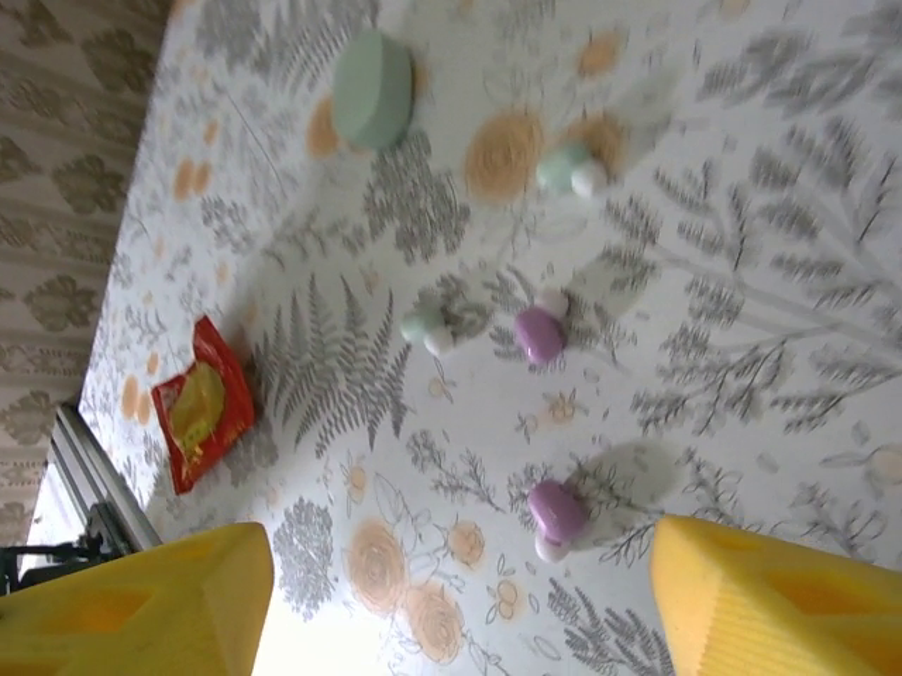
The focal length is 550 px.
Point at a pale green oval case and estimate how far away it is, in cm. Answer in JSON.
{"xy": [374, 72], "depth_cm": 26.5}
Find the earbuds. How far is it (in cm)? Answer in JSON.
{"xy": [539, 337], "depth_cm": 19.7}
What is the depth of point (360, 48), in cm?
27.6
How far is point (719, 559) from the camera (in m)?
0.073
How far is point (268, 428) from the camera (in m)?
0.334
